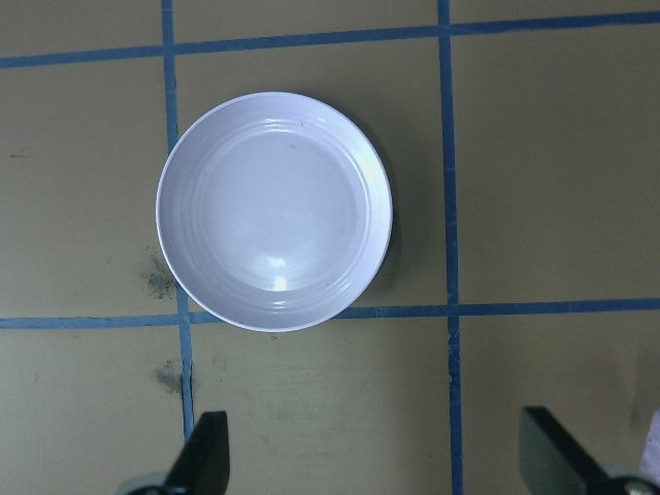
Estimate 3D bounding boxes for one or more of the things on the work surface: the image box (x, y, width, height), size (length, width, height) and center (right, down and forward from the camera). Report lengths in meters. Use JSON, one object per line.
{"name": "white plate", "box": [156, 92, 236, 239], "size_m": [0.193, 0.192, 0.023], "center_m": [-0.047, -0.029, 0.410]}

